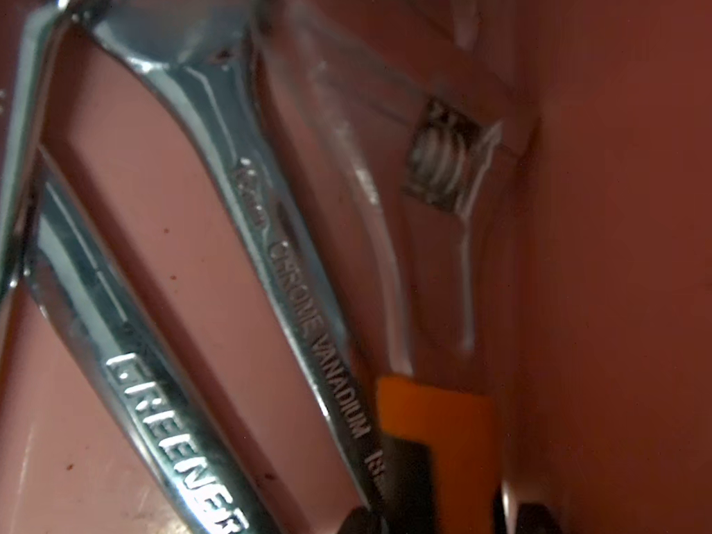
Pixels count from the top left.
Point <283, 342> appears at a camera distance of 11cm.
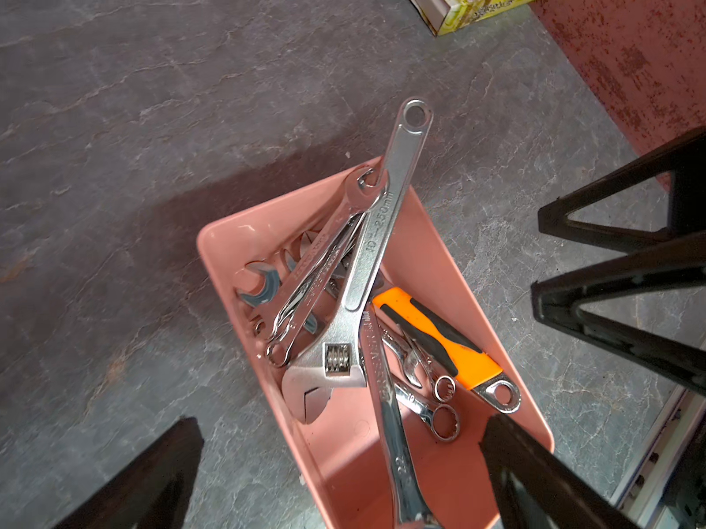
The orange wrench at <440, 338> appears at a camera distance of 23cm.
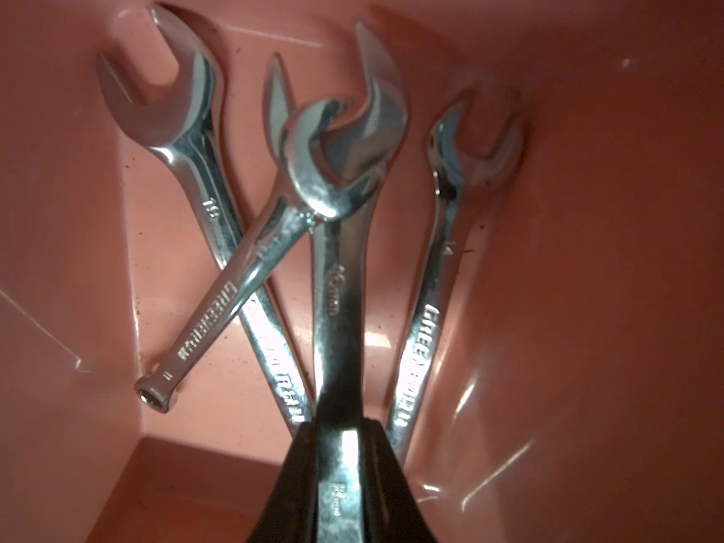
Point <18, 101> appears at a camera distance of 7cm.
